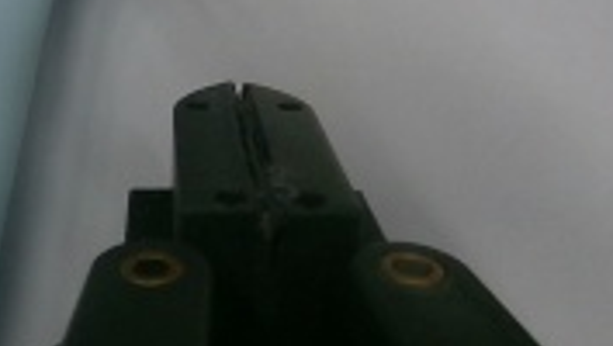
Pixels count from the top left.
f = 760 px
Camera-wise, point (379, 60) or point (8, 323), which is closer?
Point (8, 323)
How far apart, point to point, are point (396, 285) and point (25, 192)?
7.0 centimeters
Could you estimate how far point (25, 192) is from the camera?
11.8 centimeters
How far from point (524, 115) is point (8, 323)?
9.5 centimeters
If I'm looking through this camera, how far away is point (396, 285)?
7.3 centimeters
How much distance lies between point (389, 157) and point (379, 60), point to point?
1.8 centimeters
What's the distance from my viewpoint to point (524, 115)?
14.2 centimeters
